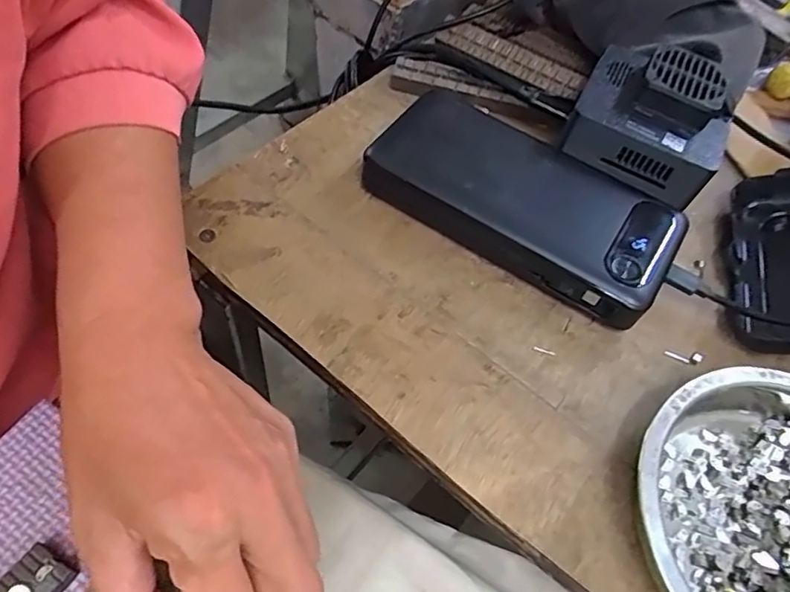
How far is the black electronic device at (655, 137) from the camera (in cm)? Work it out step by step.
Opposite edges: (581, 92), (721, 162)
Physical span ≈ 8.0 cm
Span in the image = √((721 - 581)² + (162 - 92)²) = 157 px
Focal length ≈ 580 px
Distance from the camera = focal length × physical span / span in the image = 580 × 8.0 / 157 = 29.6 cm
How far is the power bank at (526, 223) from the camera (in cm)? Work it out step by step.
Opposite edges: (380, 134), (663, 281)
Physical span ≈ 16.1 cm
Span in the image = √((663 - 380)² + (281 - 134)²) = 319 px
Distance from the camera = focal length × physical span / span in the image = 580 × 16.1 / 319 = 29.3 cm
